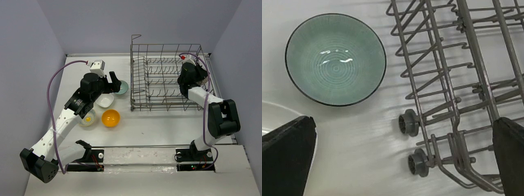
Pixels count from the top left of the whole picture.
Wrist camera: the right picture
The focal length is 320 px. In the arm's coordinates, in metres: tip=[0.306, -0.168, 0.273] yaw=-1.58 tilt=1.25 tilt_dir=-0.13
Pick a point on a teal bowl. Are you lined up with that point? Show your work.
Teal bowl: pixel (335, 59)
Where the gripper would land if lowered straight down: (338, 170)
Gap right in the image ≈ -0.017 m
Gap up in the image ≈ 0.129 m
Image right, in the arm's axes = (cos(yaw), sin(yaw)) = (cos(-1.58), sin(-1.58)) = (-0.009, -1.000)
Image up, in the arm's axes = (-sin(yaw), cos(yaw)) = (1.000, -0.009)
Move = gap right × image right + gap up × image up = -0.017 × (-0.009, -1.000) + 0.129 × (1.000, -0.009) = (0.129, 0.016) m
Goal = tip + move = (0.306, -0.168) + (0.129, 0.016) = (0.435, -0.152) m
Length of the move = √(0.129² + 0.016²) = 0.130 m
Lined up (within 0.02 m)? 0.130 ≥ 0.02, so no
